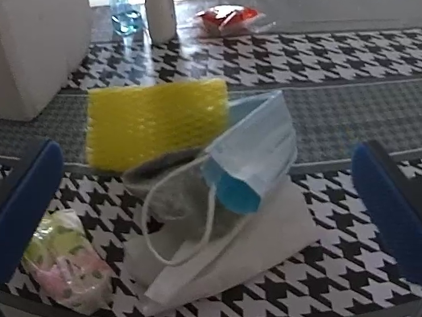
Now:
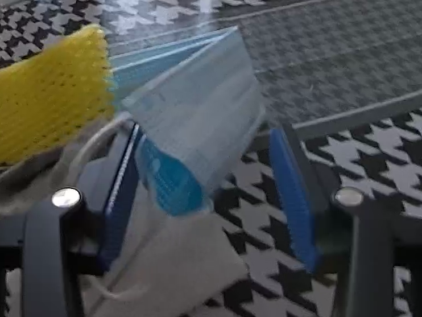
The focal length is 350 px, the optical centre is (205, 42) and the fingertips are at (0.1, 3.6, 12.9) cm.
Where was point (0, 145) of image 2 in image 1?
[109, 149]
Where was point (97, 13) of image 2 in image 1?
[187, 68]
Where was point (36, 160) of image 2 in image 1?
[168, 157]
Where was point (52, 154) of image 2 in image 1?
[185, 153]
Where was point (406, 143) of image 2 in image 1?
[418, 175]
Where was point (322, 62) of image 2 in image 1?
[364, 124]
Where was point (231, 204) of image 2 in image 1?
[306, 201]
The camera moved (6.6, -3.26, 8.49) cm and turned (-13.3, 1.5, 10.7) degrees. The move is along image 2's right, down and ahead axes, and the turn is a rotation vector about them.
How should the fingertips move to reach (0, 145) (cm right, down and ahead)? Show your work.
Match in image 1: (109, 149)
Lens distortion: too large to triangulate
Estimated depth ≈ 17.2 cm
Right of the camera ≈ -12.0 cm
Down from the camera ≈ 6.1 cm
Offset = (right, down, depth) − fingertips = (-12.0, 6.1, 17.2) − (0.1, 3.6, 12.9) = (-12.1, 2.5, 4.3) cm
Between the fingers? no
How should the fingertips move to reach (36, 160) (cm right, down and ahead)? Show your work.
Match in image 1: (168, 157)
Lens distortion: too large to triangulate
Estimated depth ≈ 15.3 cm
Right of the camera ≈ -8.5 cm
Down from the camera ≈ 5.9 cm
Offset = (right, down, depth) − fingertips = (-8.5, 5.9, 15.3) − (0.1, 3.6, 12.9) = (-8.6, 2.3, 2.4) cm
Between the fingers? no
